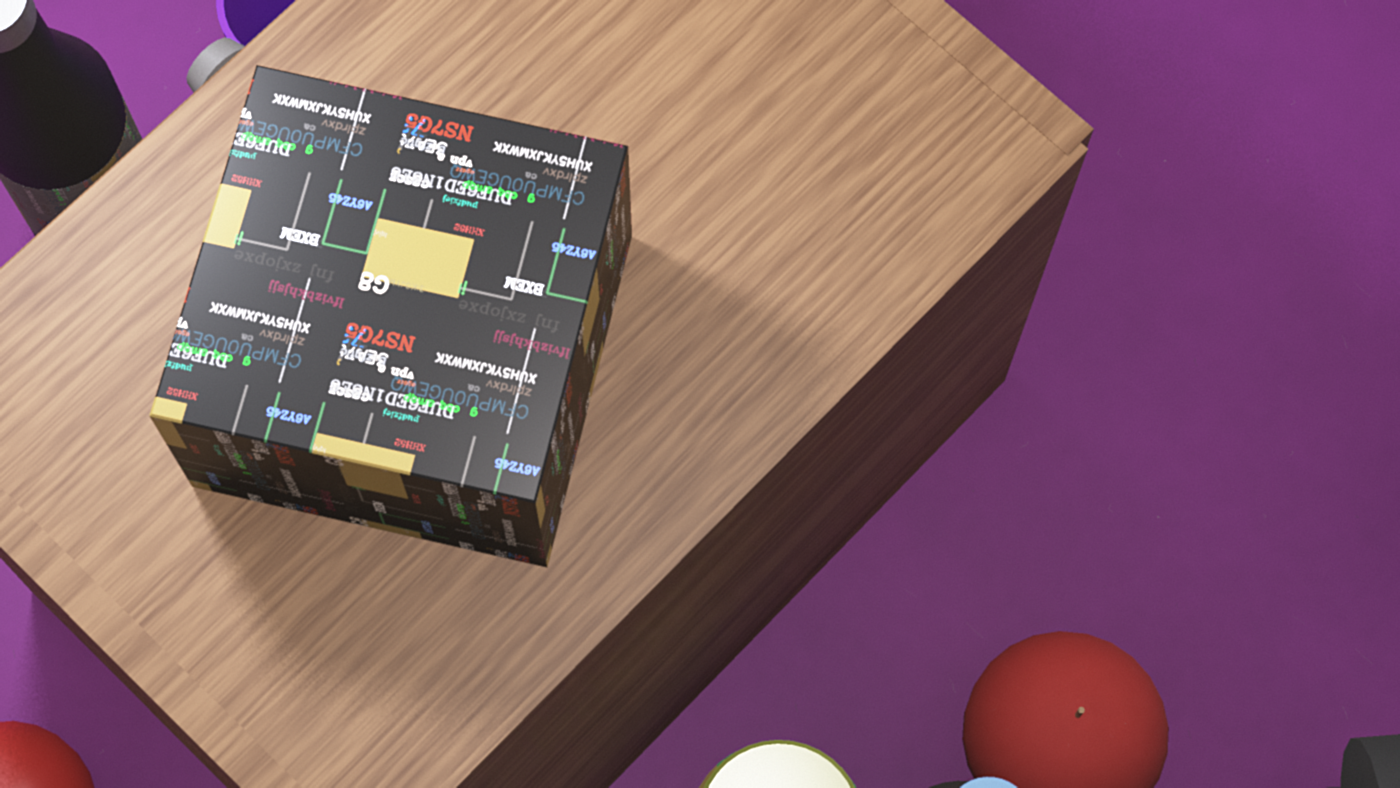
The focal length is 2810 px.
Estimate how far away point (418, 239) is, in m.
0.886
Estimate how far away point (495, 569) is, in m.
0.938
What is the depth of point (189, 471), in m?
0.925
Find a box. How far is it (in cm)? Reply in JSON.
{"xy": [398, 315], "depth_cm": 87.9}
